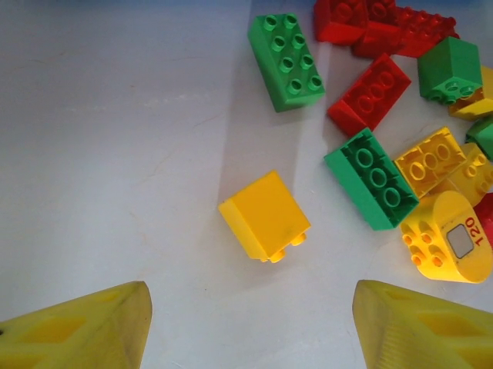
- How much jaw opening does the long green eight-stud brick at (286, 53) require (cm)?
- 3.6cm.
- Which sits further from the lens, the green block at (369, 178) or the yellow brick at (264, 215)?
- The green block.
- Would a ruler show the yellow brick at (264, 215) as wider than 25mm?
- Yep.
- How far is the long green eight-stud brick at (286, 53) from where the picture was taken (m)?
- 0.203m.
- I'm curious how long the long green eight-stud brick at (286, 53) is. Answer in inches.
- 2.6in.
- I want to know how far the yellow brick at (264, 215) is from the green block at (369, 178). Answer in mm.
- 83mm.
